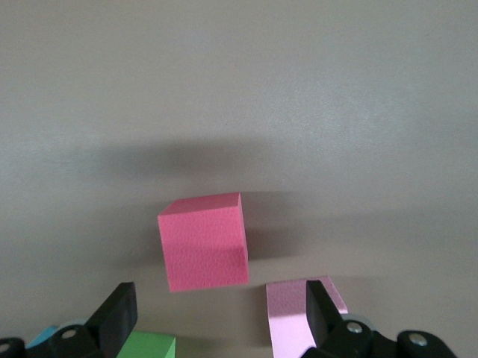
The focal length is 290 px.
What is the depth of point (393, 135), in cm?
24.7
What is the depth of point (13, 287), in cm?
28.5
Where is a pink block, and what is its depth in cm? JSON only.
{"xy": [202, 229], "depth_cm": 21.1}
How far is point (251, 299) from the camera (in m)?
0.27
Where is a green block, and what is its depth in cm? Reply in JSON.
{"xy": [143, 344], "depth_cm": 26.9}
